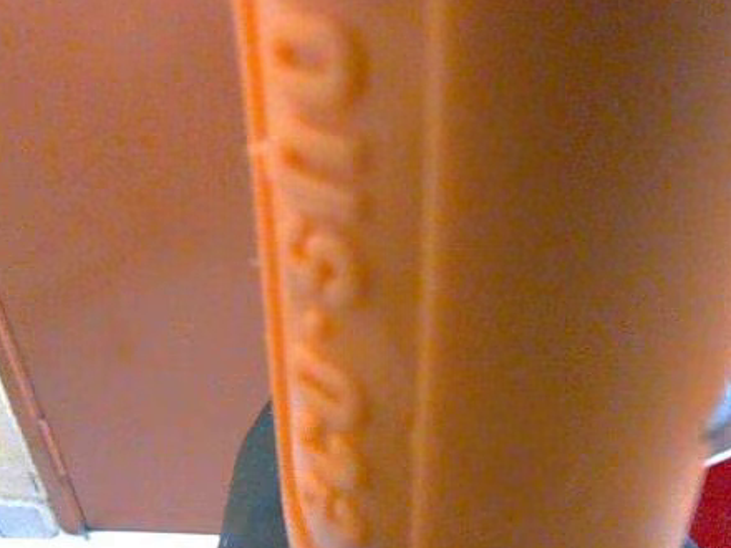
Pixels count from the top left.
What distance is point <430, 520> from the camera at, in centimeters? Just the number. 6.0
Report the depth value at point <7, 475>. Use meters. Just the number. 1.013
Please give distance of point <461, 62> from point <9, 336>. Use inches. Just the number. 36.8
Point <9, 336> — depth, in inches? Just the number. 33.5
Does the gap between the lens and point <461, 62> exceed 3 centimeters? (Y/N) Y
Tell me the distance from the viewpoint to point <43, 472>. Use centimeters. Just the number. 97.5
